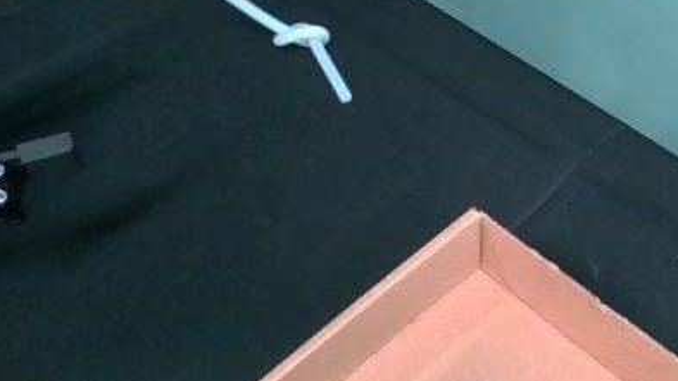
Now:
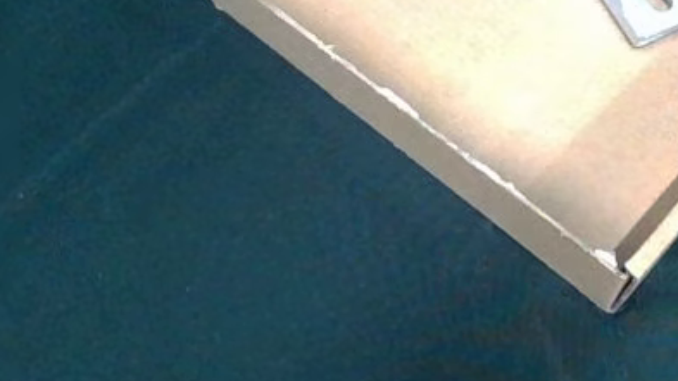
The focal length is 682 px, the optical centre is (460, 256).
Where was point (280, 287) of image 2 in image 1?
out of view
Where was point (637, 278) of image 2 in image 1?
out of view
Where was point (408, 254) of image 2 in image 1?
out of view
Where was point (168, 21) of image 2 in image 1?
out of view
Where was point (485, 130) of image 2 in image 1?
out of view
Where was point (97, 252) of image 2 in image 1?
out of view
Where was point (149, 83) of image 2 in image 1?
out of view
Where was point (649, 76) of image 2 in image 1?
out of view
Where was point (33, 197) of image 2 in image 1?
out of view
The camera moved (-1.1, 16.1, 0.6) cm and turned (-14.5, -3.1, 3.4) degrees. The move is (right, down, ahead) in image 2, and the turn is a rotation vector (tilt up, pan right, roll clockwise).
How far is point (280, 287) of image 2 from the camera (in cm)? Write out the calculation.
Match in image 1: out of view, so can't triangulate
Depth by eye ≈ 23.2 cm
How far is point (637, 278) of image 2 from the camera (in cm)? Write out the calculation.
Match in image 1: out of view, so can't triangulate
Depth by eye ≈ 18.5 cm
